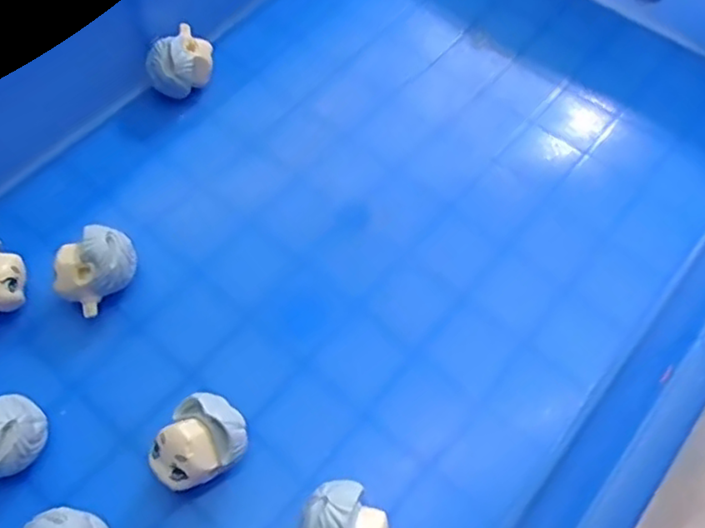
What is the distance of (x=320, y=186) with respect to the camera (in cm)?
25.7

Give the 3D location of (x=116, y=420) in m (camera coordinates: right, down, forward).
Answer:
(-0.077, 0.051, 0.213)

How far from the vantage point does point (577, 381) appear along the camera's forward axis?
222 millimetres

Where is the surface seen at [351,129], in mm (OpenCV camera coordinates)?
(-1, -56, 271)

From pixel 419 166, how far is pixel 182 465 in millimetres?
144

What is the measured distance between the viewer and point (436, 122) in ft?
0.90

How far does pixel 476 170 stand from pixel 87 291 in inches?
6.01

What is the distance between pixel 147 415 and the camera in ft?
0.70

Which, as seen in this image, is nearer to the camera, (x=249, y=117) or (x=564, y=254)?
(x=564, y=254)

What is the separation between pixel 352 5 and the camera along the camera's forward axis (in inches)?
11.91

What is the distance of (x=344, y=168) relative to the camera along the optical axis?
10.29 inches

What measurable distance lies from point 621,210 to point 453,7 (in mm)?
124

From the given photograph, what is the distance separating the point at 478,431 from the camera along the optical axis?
213mm

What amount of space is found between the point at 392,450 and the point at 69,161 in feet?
0.56

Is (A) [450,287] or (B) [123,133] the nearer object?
(A) [450,287]

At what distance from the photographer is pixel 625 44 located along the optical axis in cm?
30.2

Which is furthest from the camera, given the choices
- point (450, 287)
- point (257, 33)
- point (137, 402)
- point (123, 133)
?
point (257, 33)

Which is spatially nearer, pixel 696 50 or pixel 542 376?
pixel 542 376

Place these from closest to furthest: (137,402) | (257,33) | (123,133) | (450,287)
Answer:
(137,402) < (450,287) < (123,133) < (257,33)

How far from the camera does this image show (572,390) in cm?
22.0

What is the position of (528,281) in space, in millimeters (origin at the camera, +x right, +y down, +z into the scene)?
(65, 6, 241)

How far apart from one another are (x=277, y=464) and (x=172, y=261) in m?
0.08

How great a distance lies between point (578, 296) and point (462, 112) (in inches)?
3.62
